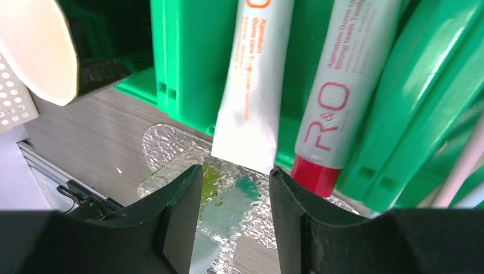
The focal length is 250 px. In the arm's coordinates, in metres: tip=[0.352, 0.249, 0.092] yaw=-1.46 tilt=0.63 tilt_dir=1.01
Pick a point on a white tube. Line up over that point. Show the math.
White tube: at (244, 145)
Where the gripper would land: (255, 148)
Gap right in the image ≈ -0.008 m
Gap up in the image ≈ 0.000 m
Image right, in the arm's axes = (cos(yaw), sin(yaw)) = (cos(-1.46), sin(-1.46)) = (0.111, -0.994)
Image up, in the arm's axes = (-sin(yaw), cos(yaw)) = (0.994, 0.111)
Move = gap right · image right + gap up · image up = -0.008 · (0.111, -0.994) + 0.000 · (0.994, 0.111) = (-0.001, 0.008) m
Goal = tip + move = (0.352, 0.249) + (-0.001, 0.008) = (0.351, 0.257) m
Distance to move = √((-0.001)² + 0.008²) = 0.008 m
Lined up already (within 0.02 m)? 0.008 < 0.02, so yes
